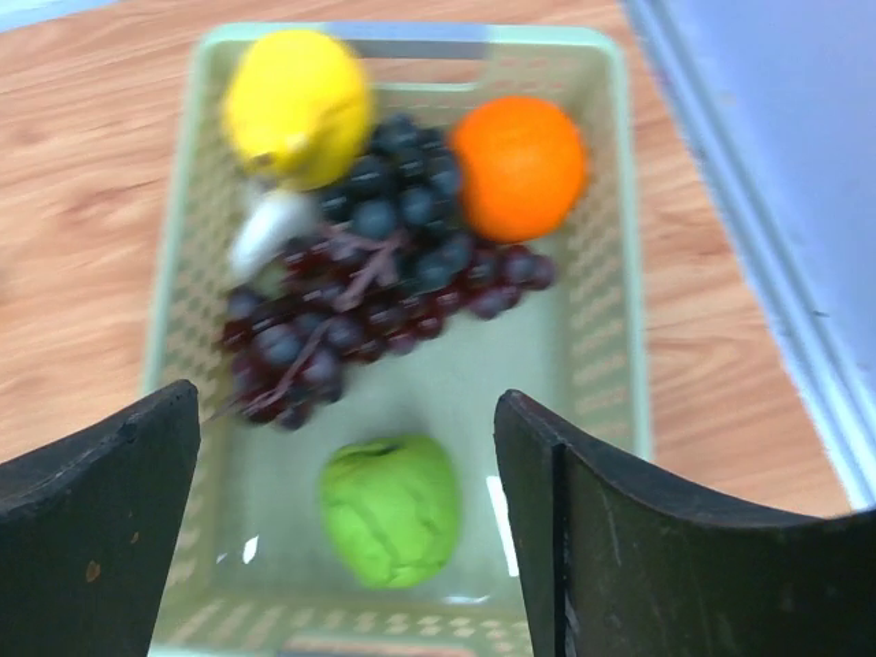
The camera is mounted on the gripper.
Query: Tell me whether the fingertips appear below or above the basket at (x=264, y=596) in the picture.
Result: above
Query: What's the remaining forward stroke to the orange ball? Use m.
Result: around 0.165 meters
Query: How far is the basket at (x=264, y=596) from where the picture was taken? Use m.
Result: around 0.296 meters
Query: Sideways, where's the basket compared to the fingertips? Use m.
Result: left: 0.047 meters
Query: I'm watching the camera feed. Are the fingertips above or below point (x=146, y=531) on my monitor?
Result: above
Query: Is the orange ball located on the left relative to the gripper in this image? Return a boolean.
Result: false
